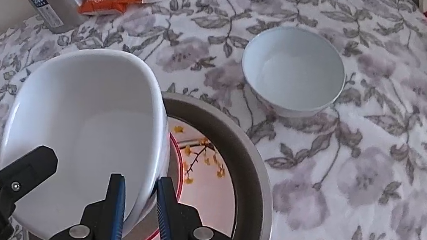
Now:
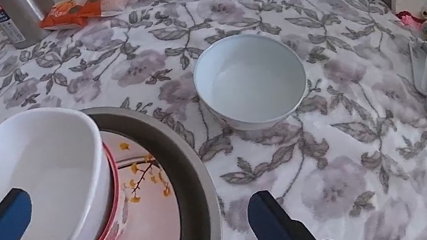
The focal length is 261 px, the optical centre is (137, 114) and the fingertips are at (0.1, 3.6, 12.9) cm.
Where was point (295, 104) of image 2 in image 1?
[335, 95]
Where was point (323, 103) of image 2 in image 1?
[357, 95]
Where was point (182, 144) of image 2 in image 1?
[234, 127]
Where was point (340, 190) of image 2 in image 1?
[370, 179]
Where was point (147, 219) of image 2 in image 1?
[201, 200]
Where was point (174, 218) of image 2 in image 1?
[228, 197]
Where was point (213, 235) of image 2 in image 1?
[265, 212]
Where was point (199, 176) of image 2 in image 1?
[251, 157]
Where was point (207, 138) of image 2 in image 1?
[252, 124]
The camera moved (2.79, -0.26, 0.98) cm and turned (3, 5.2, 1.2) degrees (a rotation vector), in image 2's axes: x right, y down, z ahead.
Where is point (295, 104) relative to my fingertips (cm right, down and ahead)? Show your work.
In image 1: (335, 95)
Lens distortion: too large to triangulate
Depth ≈ 20.0 cm
Right of the camera ≈ 14.0 cm
Down from the camera ≈ -0.8 cm
From the fingertips = (right, down, depth) - fingertips = (14.0, -0.8, 20.0) - (0.1, 3.6, 12.9) = (13.9, -4.4, 7.1) cm
Is that point where the fingertips would close? no
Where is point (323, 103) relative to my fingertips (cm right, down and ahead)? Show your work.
In image 1: (357, 95)
Lens distortion: too large to triangulate
Depth ≈ 23.7 cm
Right of the camera ≈ 20.8 cm
Down from the camera ≈ -1.2 cm
From the fingertips = (right, down, depth) - fingertips = (20.8, -1.2, 23.7) - (0.1, 3.6, 12.9) = (20.7, -4.8, 10.8) cm
Is that point where the fingertips would close? no
